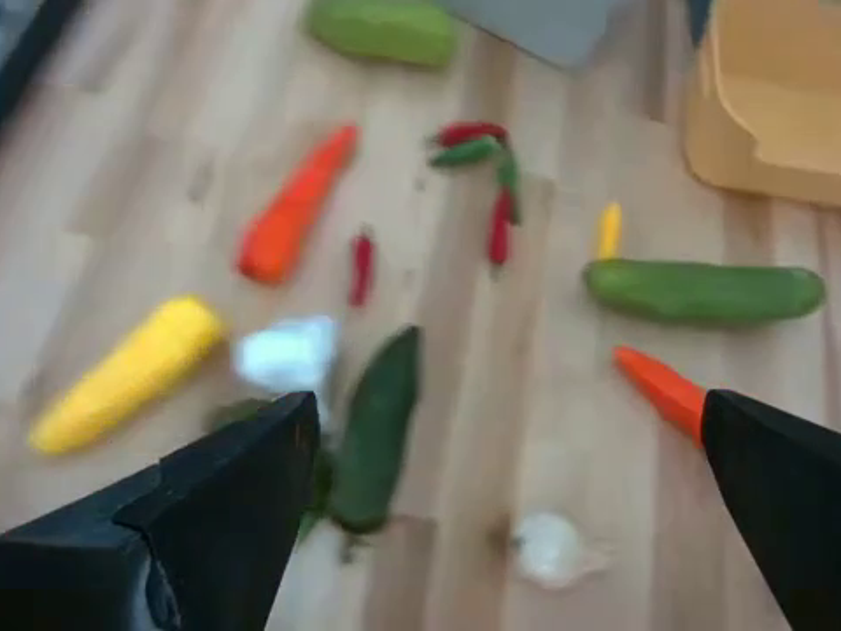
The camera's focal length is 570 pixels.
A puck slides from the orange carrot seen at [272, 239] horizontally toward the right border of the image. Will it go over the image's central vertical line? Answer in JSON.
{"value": "yes"}
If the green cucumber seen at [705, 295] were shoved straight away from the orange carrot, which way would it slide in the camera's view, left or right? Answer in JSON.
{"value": "right"}
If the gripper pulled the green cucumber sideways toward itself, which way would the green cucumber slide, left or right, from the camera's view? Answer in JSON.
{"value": "left"}
